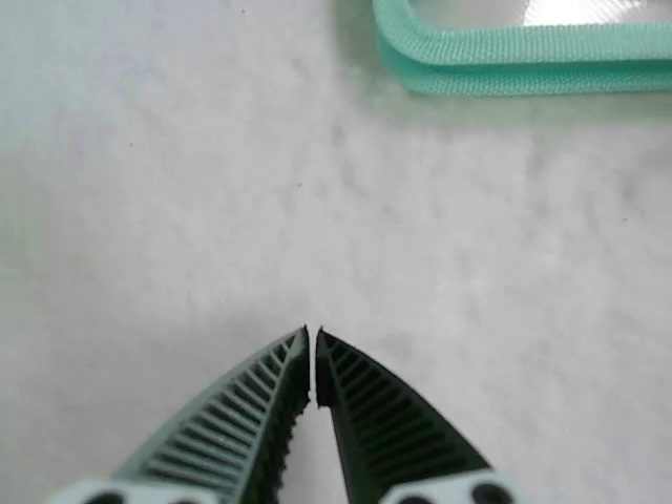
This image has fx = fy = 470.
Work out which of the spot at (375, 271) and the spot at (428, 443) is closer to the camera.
The spot at (428, 443)

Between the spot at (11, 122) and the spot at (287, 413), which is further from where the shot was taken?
The spot at (11, 122)

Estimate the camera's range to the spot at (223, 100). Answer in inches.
8.9 in

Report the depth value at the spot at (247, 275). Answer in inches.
8.5 in

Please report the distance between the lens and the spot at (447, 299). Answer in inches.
8.2 in

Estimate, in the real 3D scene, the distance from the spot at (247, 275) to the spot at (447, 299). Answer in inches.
3.6 in

